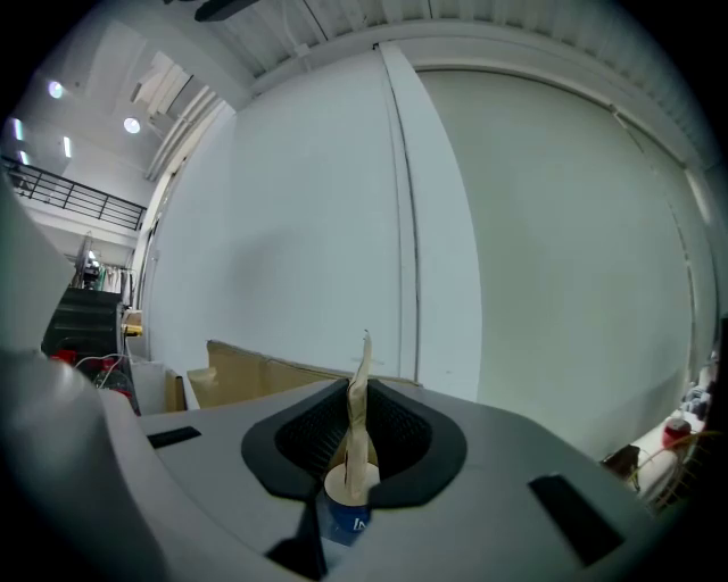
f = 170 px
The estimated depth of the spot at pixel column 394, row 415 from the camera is 7.7 cm.
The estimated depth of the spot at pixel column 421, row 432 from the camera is 6.0 cm.
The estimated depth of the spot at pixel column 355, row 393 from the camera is 9.4 cm.
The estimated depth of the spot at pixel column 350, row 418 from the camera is 9.5 cm.
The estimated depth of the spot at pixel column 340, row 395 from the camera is 9.0 cm.
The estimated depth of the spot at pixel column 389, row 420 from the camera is 8.0 cm.
